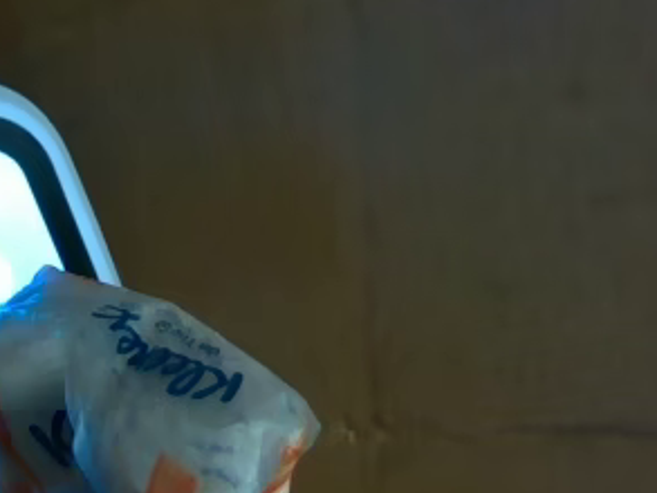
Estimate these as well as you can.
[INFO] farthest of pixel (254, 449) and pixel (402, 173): pixel (402, 173)
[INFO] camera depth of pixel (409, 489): 24.9 centimeters
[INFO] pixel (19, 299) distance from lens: 10.3 centimeters
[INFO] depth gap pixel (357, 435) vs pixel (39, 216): 9.8 centimeters
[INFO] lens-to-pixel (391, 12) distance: 19.2 centimeters
